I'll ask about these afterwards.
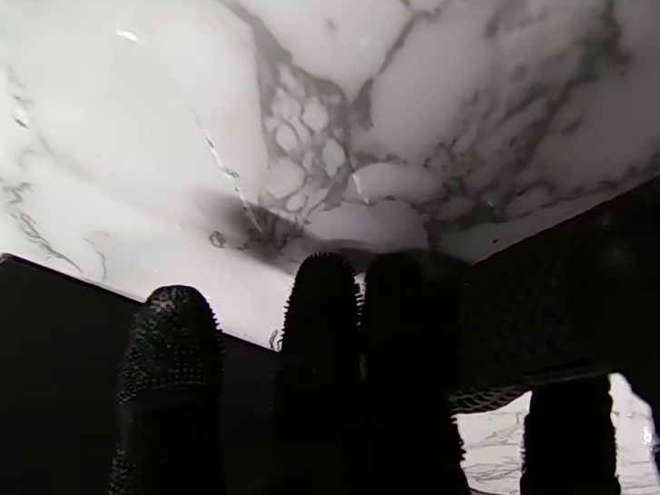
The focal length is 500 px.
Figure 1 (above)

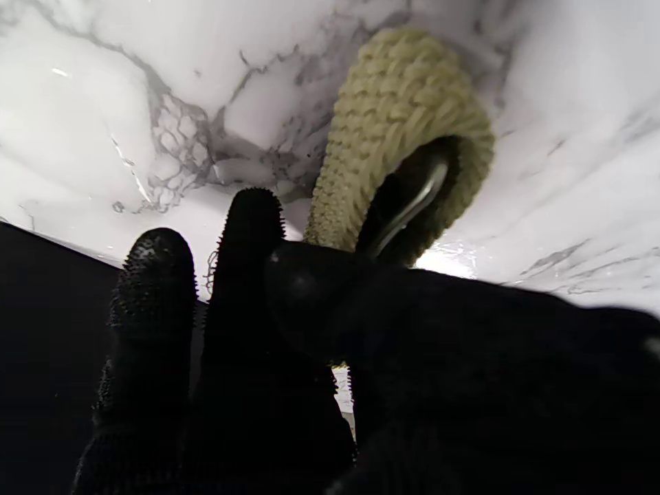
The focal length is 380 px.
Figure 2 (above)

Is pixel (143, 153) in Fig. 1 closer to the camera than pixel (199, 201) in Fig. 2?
yes
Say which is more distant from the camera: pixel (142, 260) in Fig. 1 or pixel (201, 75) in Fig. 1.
pixel (142, 260) in Fig. 1
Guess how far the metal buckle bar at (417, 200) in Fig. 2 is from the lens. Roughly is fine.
10 cm
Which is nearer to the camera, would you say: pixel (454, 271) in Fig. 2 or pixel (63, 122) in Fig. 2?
pixel (63, 122) in Fig. 2
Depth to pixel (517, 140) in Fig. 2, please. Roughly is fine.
13 cm
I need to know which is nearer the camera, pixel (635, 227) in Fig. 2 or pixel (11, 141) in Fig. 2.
pixel (11, 141) in Fig. 2
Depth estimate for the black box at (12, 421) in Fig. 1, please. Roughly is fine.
16 cm
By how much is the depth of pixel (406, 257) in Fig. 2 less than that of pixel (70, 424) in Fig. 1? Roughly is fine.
5 cm
